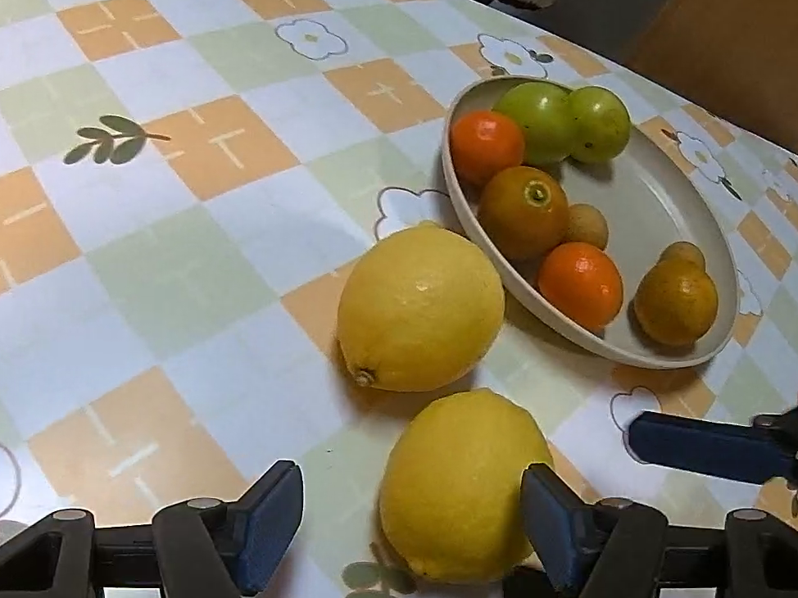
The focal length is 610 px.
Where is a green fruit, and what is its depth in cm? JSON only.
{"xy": [539, 106], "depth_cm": 30.2}
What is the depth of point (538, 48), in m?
0.437
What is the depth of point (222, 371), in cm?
21.2
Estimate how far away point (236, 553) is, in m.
0.105
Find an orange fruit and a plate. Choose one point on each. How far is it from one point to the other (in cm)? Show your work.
Orange fruit: at (580, 281), depth: about 26.3 cm
Plate: at (649, 203), depth: about 36.7 cm
Gap across the image: about 9.9 cm
Depth gap = 36.7 - 26.3 = 10.4 cm
Distance = sqrt(gap across the image^2 + depth gap^2) = sqrt(9.9^2 + 10.4^2) = 14.4 cm
